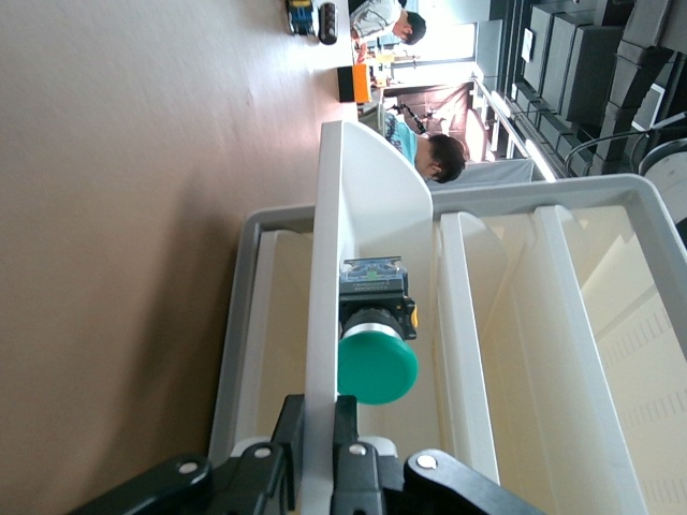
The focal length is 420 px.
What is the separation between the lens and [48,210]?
0.460 ft

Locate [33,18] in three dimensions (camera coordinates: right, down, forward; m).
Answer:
(-0.105, -0.082, 0.139)

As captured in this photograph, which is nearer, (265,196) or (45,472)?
(45,472)

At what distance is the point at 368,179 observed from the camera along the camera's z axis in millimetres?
262

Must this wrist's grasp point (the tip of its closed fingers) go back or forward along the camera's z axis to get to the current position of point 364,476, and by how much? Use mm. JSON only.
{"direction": "back", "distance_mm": 63}

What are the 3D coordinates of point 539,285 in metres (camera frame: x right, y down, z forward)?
(0.138, 0.017, 0.297)

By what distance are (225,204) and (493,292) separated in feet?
0.859

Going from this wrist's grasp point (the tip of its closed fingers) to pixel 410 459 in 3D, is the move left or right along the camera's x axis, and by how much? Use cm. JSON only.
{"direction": "right", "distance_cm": 2.7}

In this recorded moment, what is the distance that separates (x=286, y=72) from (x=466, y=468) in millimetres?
459

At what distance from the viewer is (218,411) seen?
24.6 cm

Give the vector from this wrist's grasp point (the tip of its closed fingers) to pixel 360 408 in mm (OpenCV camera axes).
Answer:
(19, 35, 112)

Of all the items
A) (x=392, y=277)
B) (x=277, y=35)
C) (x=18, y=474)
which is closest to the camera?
(x=18, y=474)

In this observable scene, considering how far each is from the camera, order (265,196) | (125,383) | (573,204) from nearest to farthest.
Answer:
(125,383), (573,204), (265,196)

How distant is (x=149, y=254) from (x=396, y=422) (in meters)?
0.194

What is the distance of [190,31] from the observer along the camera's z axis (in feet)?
0.806

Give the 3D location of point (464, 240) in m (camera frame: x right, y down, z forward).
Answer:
(0.088, -0.016, 0.313)

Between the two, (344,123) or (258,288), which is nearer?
(344,123)

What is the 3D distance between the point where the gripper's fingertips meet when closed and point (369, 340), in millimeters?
37

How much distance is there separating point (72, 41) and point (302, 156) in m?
0.382

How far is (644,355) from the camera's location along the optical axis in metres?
0.291

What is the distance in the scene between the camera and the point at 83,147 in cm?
15.7

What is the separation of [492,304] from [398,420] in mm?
189

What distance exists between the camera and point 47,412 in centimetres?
13.5

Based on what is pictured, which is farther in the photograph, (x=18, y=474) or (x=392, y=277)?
(x=392, y=277)

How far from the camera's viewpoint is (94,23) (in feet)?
0.548

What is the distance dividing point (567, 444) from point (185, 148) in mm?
291

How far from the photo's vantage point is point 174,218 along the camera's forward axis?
0.719 feet
